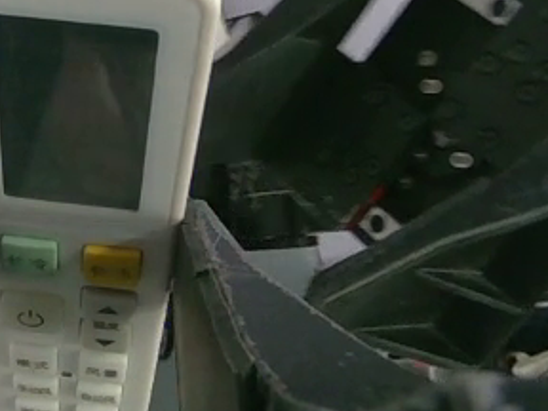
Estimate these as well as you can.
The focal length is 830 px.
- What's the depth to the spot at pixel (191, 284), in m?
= 0.107
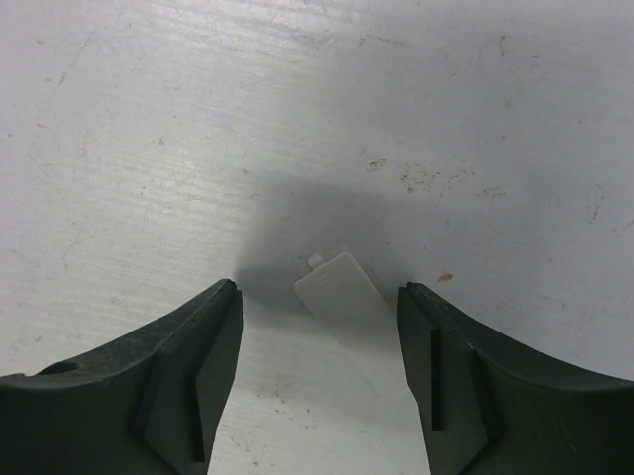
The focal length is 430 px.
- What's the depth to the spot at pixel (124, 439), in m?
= 0.064
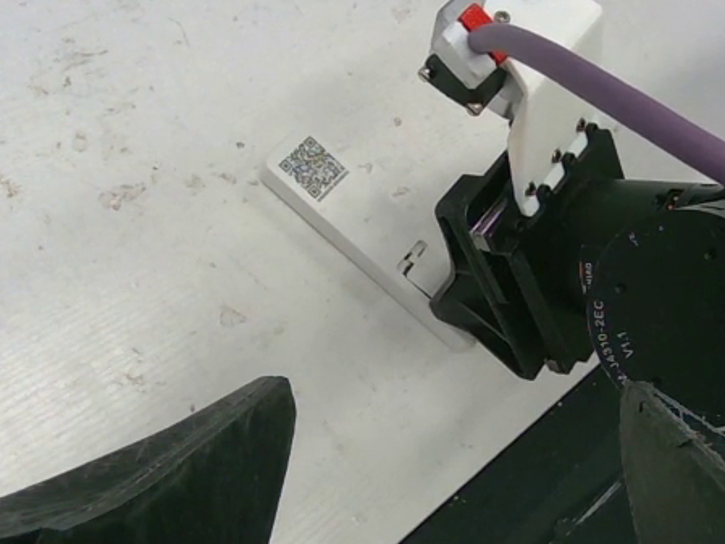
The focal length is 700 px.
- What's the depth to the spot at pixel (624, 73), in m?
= 0.492
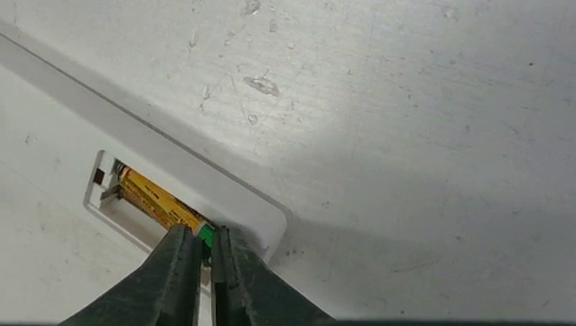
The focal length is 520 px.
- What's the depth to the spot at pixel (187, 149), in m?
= 0.172
